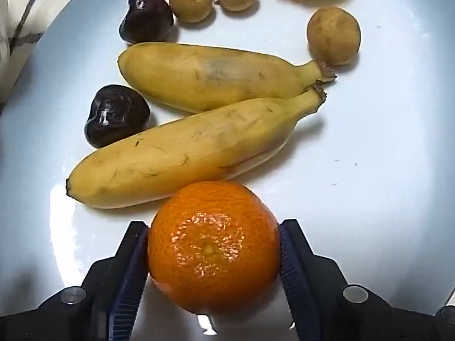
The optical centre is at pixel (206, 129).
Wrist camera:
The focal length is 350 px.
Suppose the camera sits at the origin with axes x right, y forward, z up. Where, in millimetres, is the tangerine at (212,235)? (0, 100, -28)
